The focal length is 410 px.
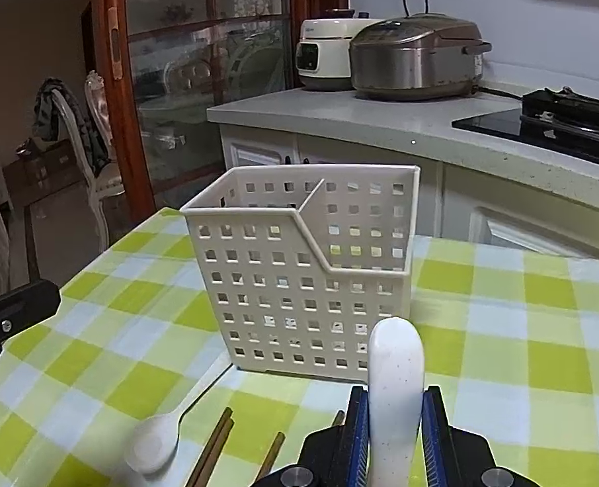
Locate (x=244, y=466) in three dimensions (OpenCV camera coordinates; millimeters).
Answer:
(-44, 148, 249)

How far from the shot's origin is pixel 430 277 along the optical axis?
415 mm

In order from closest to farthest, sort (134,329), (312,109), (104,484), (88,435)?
1. (104,484)
2. (88,435)
3. (134,329)
4. (312,109)

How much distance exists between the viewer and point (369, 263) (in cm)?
33.0

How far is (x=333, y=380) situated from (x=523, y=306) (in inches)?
7.97

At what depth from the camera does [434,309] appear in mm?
369

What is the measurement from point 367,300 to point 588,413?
0.19 metres

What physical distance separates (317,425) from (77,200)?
4037 millimetres

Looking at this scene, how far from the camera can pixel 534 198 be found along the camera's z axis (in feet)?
1.64

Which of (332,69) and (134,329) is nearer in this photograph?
(134,329)

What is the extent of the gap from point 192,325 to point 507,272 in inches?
13.36

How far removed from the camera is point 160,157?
4.177 feet

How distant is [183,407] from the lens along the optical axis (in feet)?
0.99

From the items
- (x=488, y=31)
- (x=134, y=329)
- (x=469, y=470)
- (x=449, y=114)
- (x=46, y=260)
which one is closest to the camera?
(x=469, y=470)

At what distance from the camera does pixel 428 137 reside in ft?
1.95

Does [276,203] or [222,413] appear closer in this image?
[222,413]

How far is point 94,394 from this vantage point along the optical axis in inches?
12.93

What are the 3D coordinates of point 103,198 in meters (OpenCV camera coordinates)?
(-1.149, -0.286, 2.178)

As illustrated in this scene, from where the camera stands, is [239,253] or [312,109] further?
[312,109]

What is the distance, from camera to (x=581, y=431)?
21.7cm

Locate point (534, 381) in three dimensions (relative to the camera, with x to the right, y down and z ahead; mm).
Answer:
(183, 107, 269)

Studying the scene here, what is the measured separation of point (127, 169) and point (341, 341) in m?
1.10

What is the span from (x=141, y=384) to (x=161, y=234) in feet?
1.03
